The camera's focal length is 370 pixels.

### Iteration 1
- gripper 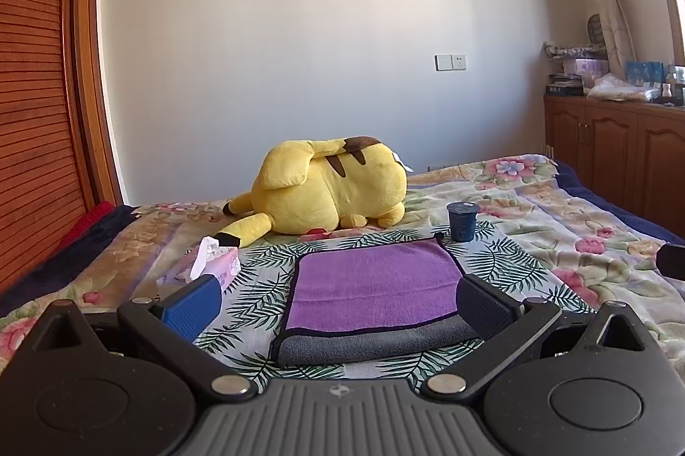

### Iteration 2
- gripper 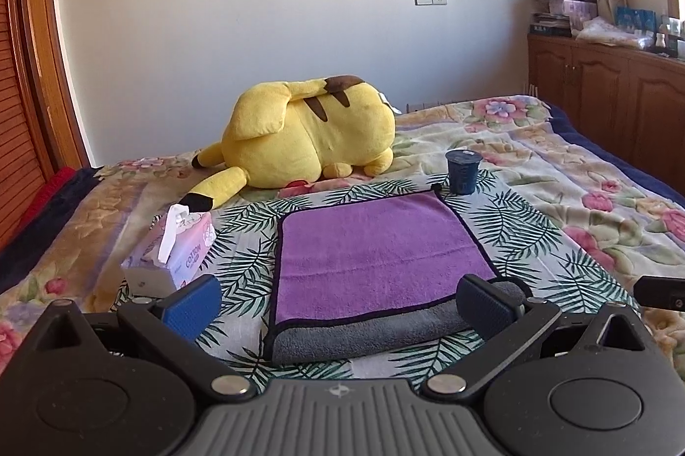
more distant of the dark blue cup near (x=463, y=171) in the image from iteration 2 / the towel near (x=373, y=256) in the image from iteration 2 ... the dark blue cup
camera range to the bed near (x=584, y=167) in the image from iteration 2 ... 699 millimeters
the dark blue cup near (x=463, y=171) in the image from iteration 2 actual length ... 81 millimeters
